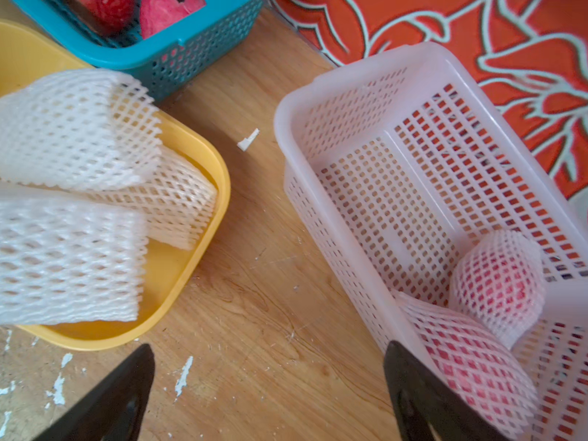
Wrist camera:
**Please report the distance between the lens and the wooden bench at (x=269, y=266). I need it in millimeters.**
263 mm

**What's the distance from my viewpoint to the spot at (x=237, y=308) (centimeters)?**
23.9 cm

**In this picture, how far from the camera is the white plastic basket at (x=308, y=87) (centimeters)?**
20.8 cm

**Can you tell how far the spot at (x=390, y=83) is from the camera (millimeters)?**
289 mm

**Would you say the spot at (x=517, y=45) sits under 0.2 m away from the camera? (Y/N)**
N

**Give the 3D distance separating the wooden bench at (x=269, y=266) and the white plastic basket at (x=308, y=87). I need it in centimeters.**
16.4 cm

